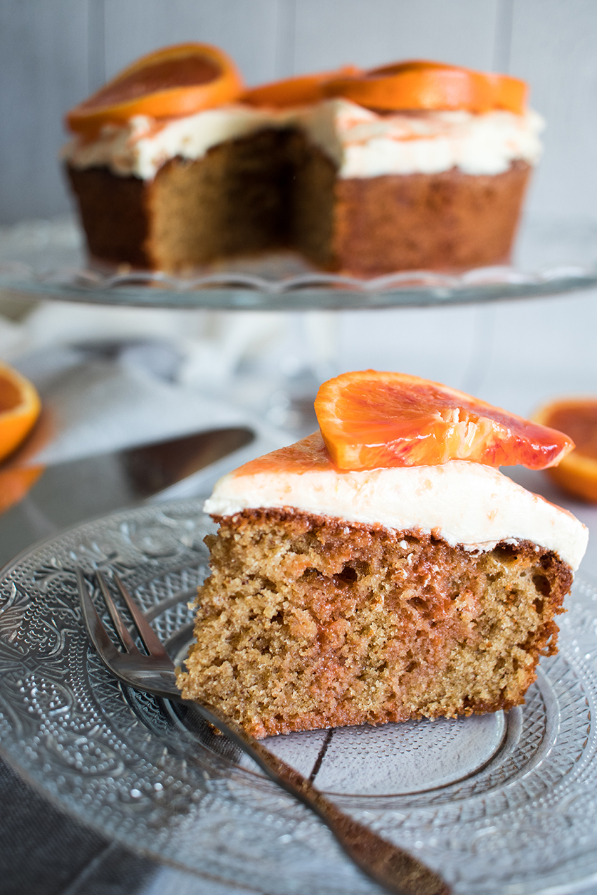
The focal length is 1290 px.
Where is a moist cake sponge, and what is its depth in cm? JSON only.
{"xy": [366, 623], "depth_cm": 36.3}
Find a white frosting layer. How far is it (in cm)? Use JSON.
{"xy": [331, 135], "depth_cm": 50.6}
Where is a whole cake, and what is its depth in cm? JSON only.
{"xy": [300, 166], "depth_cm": 55.6}
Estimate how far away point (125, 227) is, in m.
0.528
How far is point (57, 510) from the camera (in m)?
0.461
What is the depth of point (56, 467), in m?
0.491
